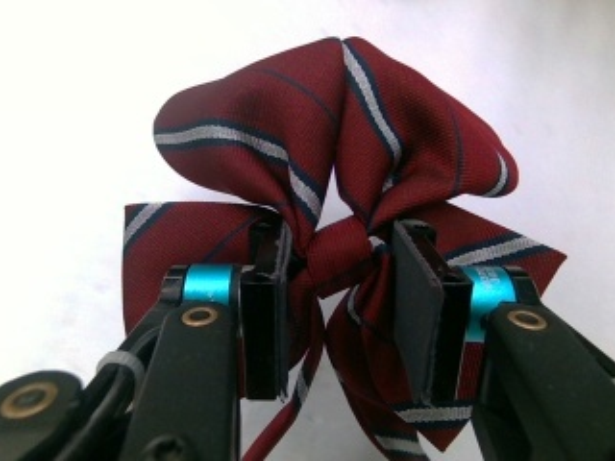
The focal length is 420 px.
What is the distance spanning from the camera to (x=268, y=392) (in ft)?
0.25

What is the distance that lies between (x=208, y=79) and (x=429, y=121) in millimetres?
185

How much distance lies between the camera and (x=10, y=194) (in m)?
0.23

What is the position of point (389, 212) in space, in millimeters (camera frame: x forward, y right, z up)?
(94, 18, 4)

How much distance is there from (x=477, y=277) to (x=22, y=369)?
0.21 meters

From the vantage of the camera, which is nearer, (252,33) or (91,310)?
(91,310)

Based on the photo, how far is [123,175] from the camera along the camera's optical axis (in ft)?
0.73

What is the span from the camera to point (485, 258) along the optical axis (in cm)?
9.7

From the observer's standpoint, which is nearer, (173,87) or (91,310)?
(91,310)

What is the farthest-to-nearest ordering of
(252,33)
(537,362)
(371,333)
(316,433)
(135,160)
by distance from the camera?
(252,33), (135,160), (316,433), (371,333), (537,362)

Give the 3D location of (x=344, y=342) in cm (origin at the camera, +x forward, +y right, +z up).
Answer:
(9.8, 0.9, -2.6)

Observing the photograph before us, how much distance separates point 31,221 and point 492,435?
0.782 feet

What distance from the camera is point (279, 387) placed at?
0.257 feet

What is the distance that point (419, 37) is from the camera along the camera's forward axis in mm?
232

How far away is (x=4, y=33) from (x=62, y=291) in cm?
21.2

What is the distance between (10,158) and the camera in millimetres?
241

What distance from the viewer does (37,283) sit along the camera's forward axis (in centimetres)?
20.5

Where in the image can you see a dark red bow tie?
[314,145]
